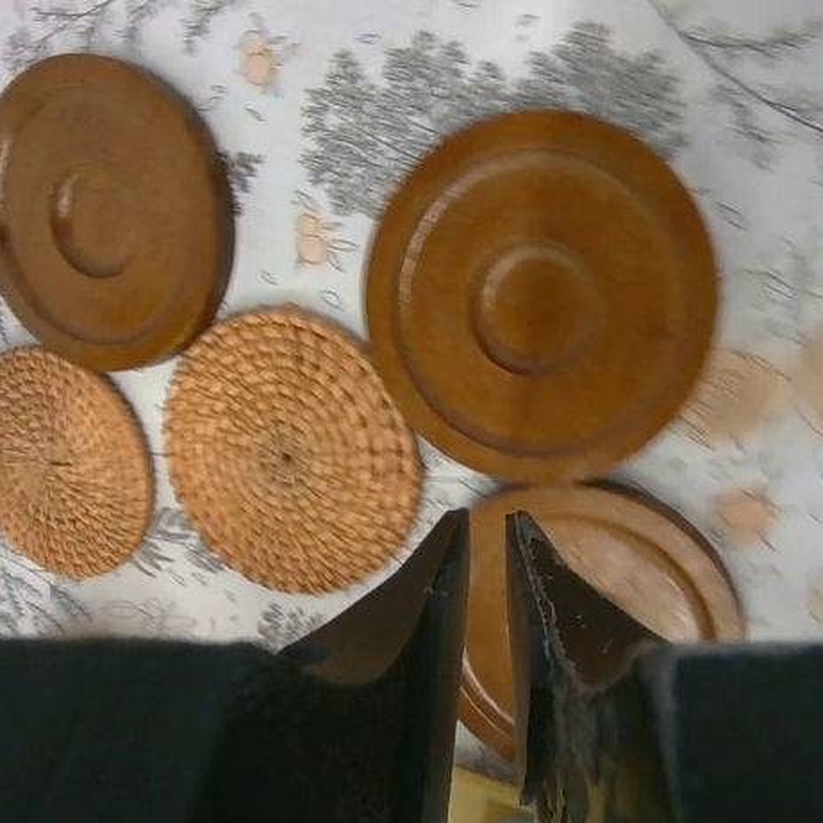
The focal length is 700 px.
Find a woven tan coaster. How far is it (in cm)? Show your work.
Location: (291, 447)
Edges: (214, 327), (359, 579)
Apparent size = sqrt((359 - 214)^2 + (579 - 327)^2) = 291 px
True size ≈ 10.5 cm
Distance from the camera = focal length * true size / apparent size = 700 * 10.5 / 291 = 25.3 cm
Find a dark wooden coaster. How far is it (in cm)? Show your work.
Location: (104, 215)
Edges: (104, 58), (104, 368)
Apparent size = 368 - 58 = 310 px
True size ≈ 10.7 cm
Distance from the camera = focal length * true size / apparent size = 700 * 10.7 / 310 = 24.2 cm
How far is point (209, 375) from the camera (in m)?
0.25
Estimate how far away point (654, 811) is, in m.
0.03
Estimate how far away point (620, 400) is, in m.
0.21
